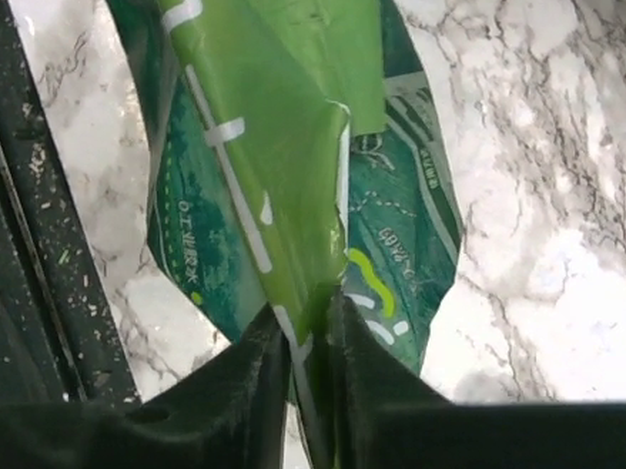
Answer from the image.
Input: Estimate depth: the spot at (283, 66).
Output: about 5.1 inches
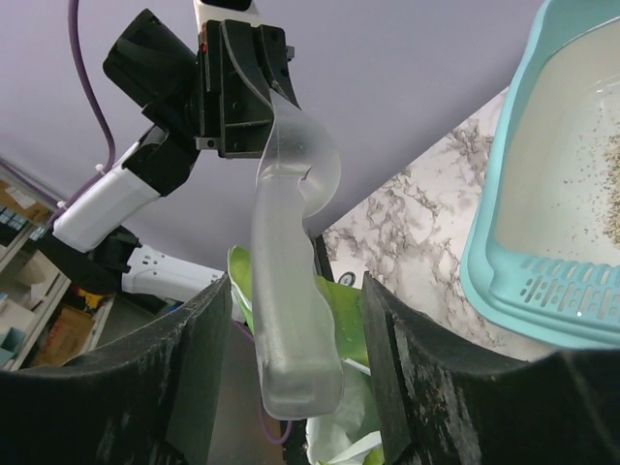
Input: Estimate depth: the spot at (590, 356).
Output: about 1.3 inches
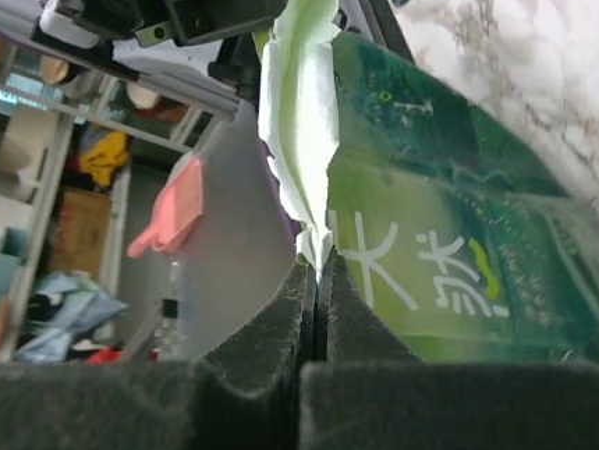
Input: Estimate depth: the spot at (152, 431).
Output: about 1.3 inches
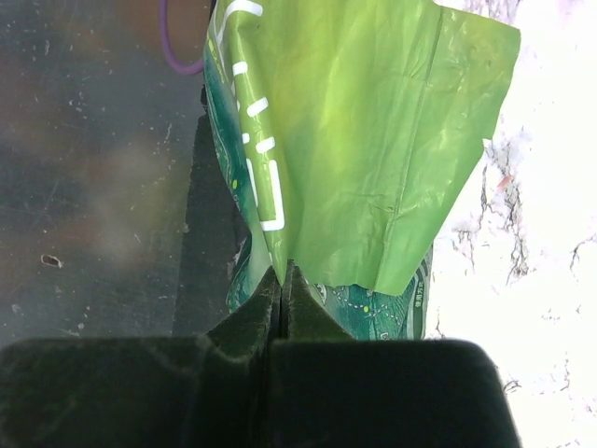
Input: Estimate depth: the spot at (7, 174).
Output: about 14.1 inches
